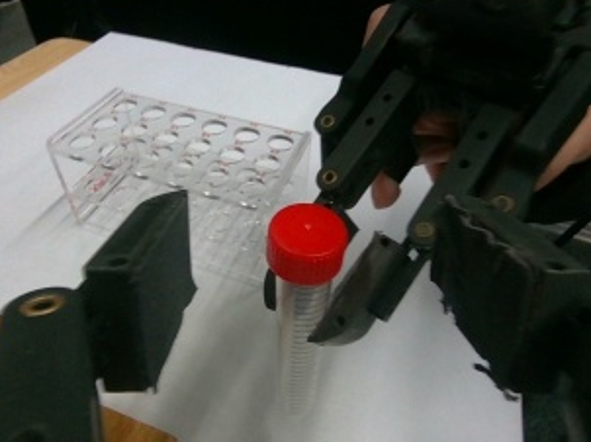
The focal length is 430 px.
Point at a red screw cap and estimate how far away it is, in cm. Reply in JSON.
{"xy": [306, 229], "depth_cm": 11.1}
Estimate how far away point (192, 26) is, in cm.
106.8
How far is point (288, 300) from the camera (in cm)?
12.3
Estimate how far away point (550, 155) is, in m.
0.12
